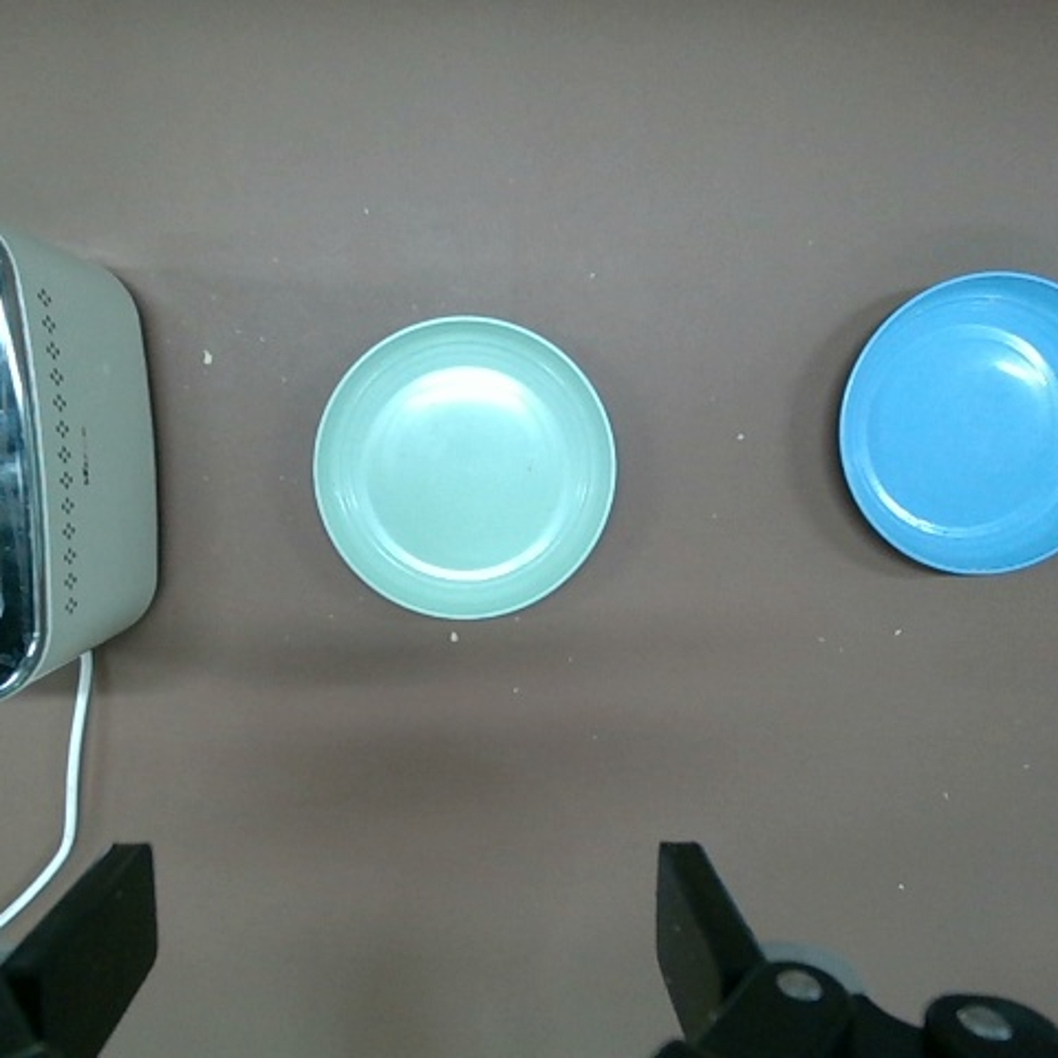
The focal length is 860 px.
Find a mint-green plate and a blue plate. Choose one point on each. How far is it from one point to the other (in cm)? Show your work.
Mint-green plate: pixel (463, 450), depth ≈ 57.6 cm
Blue plate: pixel (988, 428), depth ≈ 56.9 cm
Difference in the image plane ≈ 35.2 cm
Depth difference = 57.6 - 56.9 = 0.7 cm
Total distance = sqrt(difference in the image plane^2 + depth difference^2) = sqrt(35.2^2 + 0.7^2) = 35.2 cm
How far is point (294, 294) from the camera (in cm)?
57.0
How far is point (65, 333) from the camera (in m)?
0.444
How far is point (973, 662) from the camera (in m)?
0.599
